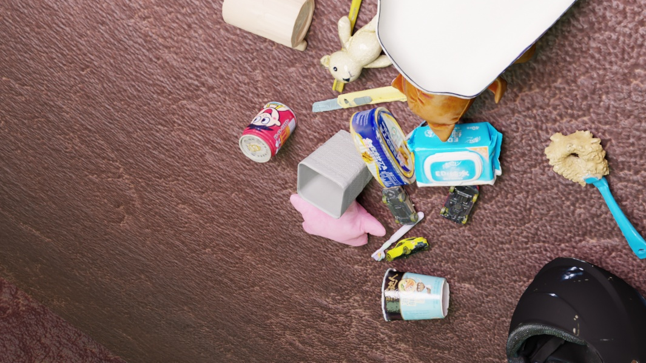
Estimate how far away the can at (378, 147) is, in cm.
89.8
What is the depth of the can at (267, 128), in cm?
95.6
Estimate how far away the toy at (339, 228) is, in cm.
108.0
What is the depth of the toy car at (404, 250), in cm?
108.3
